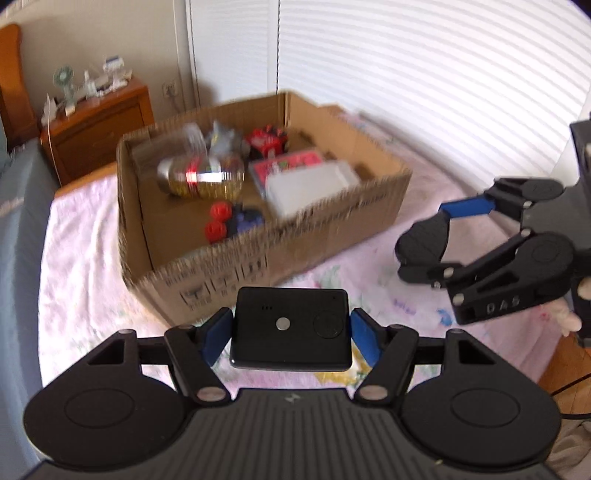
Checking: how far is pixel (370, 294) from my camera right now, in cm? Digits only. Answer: 24.1
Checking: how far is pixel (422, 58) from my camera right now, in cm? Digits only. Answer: 38.1
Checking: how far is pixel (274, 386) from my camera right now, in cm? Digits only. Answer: 19.0
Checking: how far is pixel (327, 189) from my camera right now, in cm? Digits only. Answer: 24.3
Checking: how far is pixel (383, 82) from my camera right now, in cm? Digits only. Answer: 48.2
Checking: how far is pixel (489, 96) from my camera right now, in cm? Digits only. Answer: 32.4
